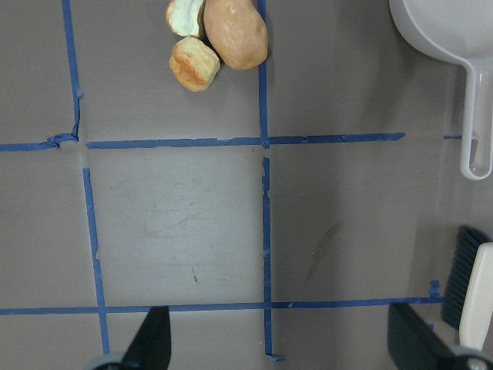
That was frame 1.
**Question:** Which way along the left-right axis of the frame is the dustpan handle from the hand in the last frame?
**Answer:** right

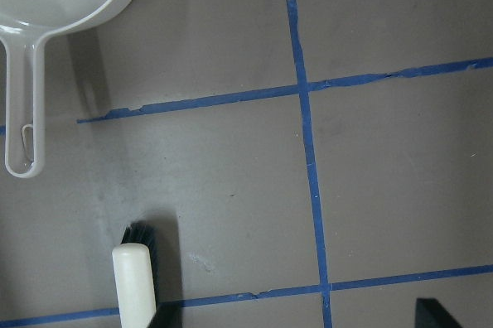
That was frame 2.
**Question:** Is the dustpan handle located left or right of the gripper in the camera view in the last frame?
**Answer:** left

